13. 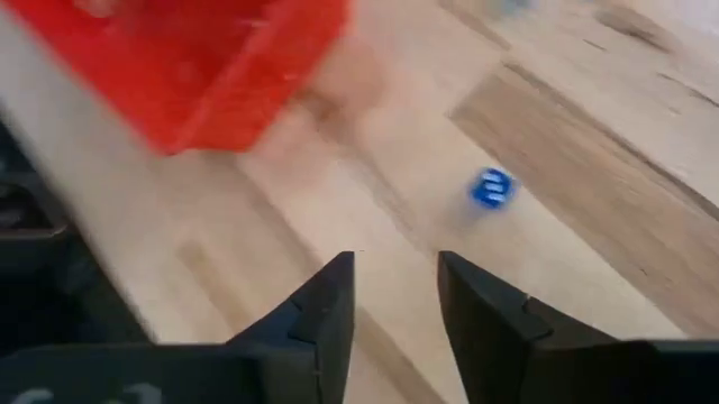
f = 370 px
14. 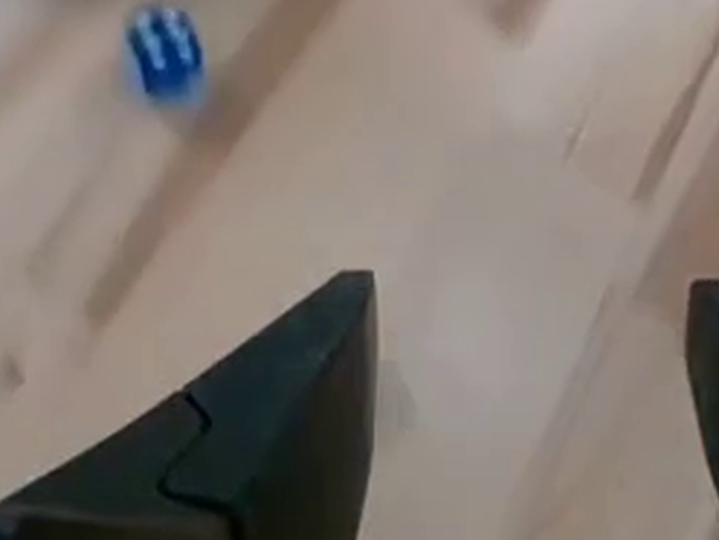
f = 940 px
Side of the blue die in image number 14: left.
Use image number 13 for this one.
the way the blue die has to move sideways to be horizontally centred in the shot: left.
